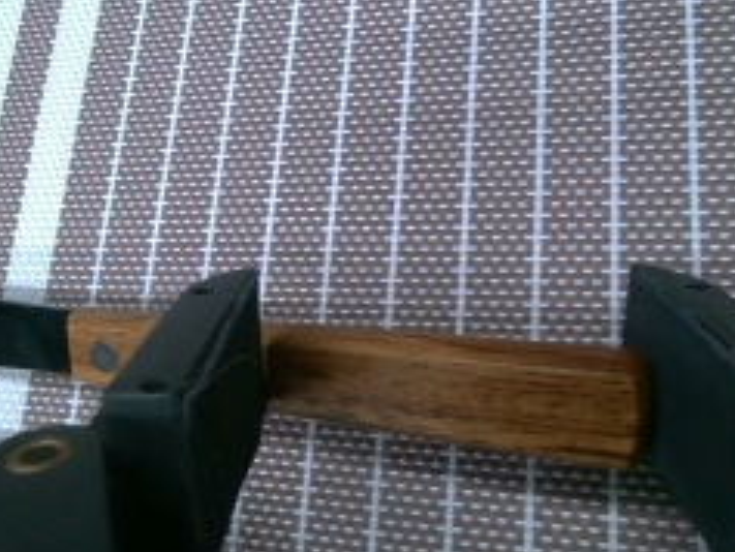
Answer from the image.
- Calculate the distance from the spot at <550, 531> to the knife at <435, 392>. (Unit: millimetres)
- Approximately 37 millimetres.
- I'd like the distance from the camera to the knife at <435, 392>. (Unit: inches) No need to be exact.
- Approximately 3 inches.
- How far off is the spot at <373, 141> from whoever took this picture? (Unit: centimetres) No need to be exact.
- Approximately 13 centimetres.
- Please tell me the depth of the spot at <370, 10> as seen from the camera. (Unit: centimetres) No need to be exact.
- Approximately 14 centimetres.
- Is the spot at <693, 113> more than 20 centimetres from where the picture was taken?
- No.
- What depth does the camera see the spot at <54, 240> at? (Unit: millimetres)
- Approximately 147 millimetres.
